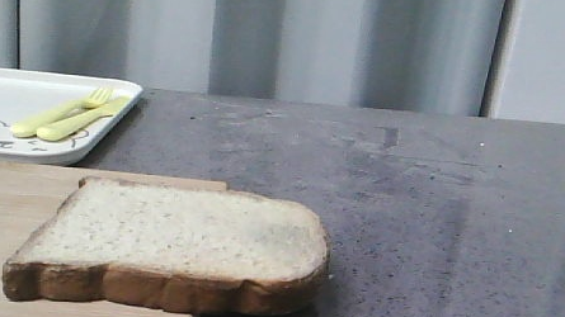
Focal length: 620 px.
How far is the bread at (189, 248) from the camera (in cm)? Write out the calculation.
Real size: about 13.6 cm
Edges: (30, 237), (327, 259)
Size in pixels = sqrt((327 - 30)^2 + (259 - 237)^2) = 298 px
Depth = focal length * real size / size in pixels = 620 * 13.6 / 298 = 28.3 cm
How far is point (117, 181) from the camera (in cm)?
35.5
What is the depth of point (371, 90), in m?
0.76
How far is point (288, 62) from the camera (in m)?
0.76
